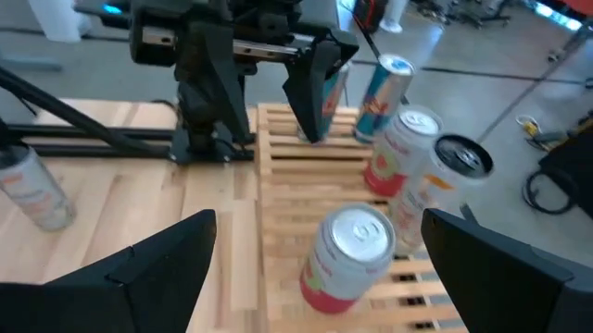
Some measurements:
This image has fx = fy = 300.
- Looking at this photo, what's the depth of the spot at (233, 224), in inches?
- Roughly 21.7 in.
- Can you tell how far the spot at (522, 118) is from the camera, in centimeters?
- Roughly 256.0 cm.
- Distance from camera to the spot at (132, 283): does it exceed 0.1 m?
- Nope.
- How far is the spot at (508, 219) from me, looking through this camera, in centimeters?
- Roughly 178.4 cm.
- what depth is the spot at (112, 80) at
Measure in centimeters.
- Roughly 203.9 cm.
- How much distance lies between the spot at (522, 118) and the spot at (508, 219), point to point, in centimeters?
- Roughly 126.7 cm.
